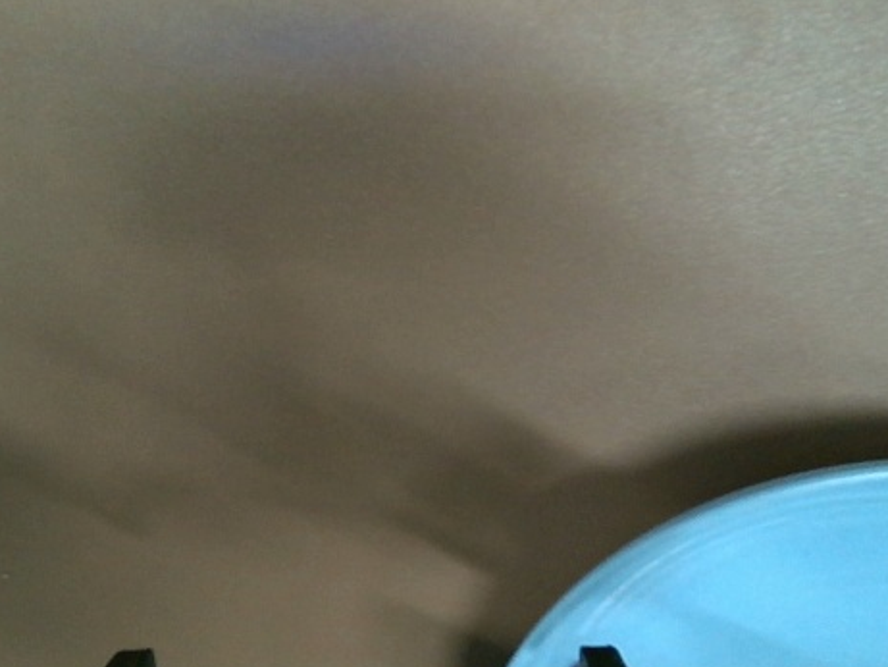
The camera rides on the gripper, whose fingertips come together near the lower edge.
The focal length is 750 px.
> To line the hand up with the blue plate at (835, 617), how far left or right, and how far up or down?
4.3 inches right / 0.1 inches up
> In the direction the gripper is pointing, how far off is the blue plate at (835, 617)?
0.5 inches
